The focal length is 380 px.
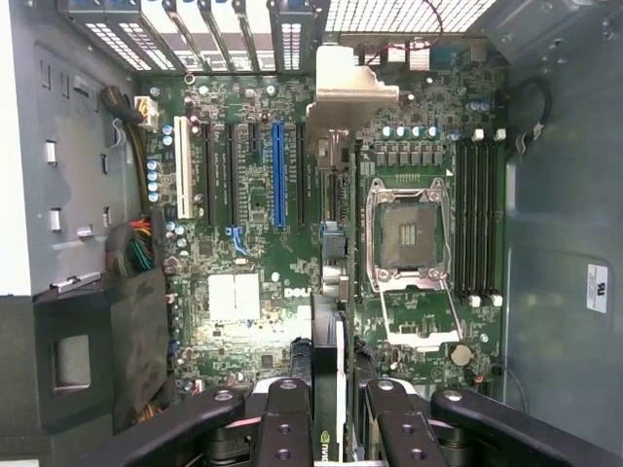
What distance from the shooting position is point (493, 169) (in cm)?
34.6

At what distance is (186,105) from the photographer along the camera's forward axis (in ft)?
1.09

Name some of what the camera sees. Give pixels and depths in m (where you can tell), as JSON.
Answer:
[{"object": "open CPU socket", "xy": [404, 233], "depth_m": 0.348}, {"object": "gpu", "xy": [331, 224]}]

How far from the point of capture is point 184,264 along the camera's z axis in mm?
342

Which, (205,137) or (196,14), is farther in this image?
(205,137)

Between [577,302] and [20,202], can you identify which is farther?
[577,302]

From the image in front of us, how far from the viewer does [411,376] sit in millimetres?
360

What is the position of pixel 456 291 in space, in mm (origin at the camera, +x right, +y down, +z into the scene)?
(133, 49, 350)

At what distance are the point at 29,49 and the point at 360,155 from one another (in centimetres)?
24.0

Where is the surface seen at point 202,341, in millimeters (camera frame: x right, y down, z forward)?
(-98, 95, 348)

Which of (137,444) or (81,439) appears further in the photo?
(81,439)

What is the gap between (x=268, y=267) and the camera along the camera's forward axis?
34.5 cm

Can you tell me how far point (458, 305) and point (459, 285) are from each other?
20 millimetres

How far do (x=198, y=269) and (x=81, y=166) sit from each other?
0.13 meters

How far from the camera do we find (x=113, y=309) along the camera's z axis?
232 mm

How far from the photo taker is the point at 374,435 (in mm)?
90

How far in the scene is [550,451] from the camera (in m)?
0.08

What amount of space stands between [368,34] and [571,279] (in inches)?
9.38
